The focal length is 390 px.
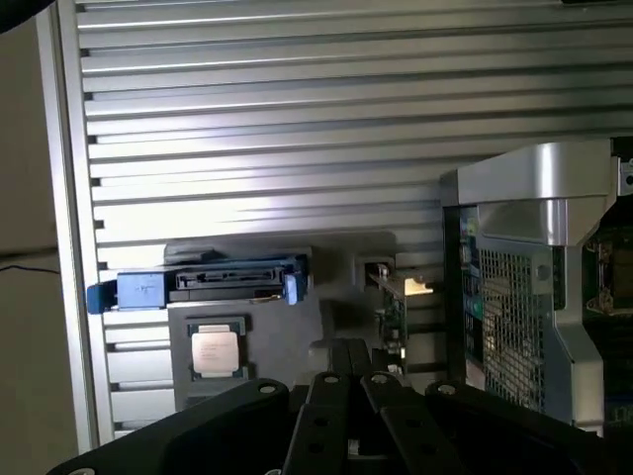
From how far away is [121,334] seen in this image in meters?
0.377

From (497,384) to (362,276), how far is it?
0.134 m

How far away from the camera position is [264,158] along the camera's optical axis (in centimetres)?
36.9

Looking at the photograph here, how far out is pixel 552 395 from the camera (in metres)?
0.228

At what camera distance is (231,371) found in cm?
35.9

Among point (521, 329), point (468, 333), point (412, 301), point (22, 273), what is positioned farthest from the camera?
point (22, 273)

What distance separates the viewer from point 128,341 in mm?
378

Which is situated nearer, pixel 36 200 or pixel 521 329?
pixel 521 329

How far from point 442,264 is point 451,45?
208mm

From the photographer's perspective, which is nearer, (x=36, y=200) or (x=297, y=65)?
(x=297, y=65)

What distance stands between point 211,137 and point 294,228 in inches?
4.59

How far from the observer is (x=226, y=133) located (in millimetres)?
367

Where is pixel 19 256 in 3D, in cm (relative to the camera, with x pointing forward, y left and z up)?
(125.1, 96.6, -4.9)

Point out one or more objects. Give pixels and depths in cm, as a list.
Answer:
- small square silver chip (215, 348): 35.6 cm

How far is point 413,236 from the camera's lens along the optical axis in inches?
14.73

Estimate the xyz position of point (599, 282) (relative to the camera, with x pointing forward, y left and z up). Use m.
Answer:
(0.357, -0.263, -0.038)

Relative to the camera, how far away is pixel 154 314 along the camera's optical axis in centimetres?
37.5

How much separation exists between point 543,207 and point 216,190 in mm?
272
